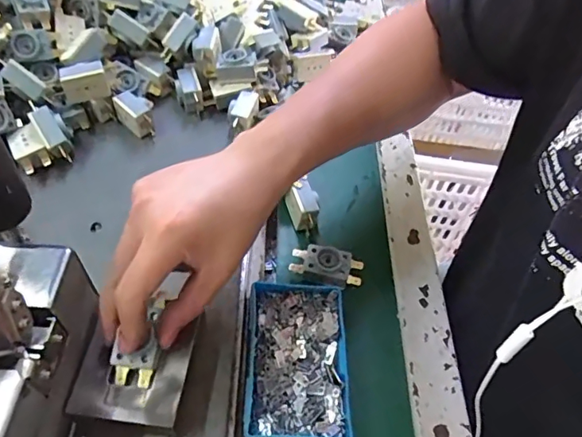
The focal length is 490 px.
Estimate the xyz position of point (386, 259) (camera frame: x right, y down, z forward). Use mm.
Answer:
(83, 36, 431)

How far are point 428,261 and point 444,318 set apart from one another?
0.055m

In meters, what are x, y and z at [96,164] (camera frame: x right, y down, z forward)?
(-0.173, -0.048, 0.435)

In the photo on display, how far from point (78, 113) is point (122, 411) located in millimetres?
278

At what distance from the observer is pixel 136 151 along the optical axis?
17.65 inches

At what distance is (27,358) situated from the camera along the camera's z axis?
0.831 feet

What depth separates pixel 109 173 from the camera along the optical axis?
432mm

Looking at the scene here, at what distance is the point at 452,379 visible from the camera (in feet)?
1.216

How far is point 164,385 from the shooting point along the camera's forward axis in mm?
302

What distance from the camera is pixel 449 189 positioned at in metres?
0.742

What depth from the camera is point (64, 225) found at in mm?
393

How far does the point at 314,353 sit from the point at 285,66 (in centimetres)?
30.5

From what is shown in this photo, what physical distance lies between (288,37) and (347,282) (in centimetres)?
30.1

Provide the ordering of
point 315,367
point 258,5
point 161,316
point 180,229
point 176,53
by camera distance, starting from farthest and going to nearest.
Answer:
point 258,5, point 176,53, point 315,367, point 161,316, point 180,229

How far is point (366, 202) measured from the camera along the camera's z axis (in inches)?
18.62

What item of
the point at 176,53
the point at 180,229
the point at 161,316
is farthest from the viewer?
the point at 176,53

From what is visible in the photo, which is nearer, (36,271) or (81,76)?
(36,271)

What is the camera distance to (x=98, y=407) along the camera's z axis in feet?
0.950

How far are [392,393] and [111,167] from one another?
0.300m

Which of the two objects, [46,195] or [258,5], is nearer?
[46,195]

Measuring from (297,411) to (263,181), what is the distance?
0.161m

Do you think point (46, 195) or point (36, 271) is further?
point (46, 195)

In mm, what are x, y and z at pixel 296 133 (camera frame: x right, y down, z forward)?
(3, -56, 324)
